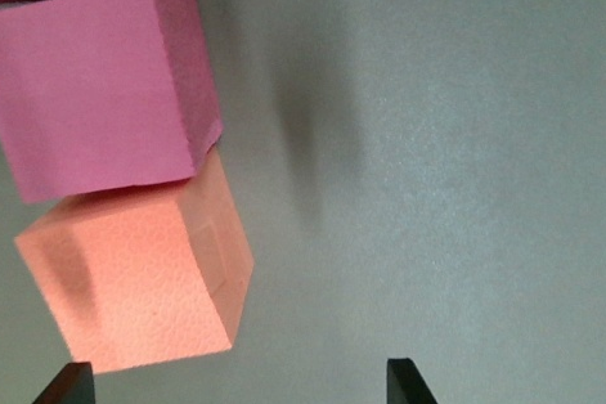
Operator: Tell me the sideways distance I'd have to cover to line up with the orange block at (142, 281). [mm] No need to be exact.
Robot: 32 mm left
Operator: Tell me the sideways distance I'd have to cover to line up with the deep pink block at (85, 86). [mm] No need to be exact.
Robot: 44 mm left
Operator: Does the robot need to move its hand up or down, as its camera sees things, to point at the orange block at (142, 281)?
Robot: up
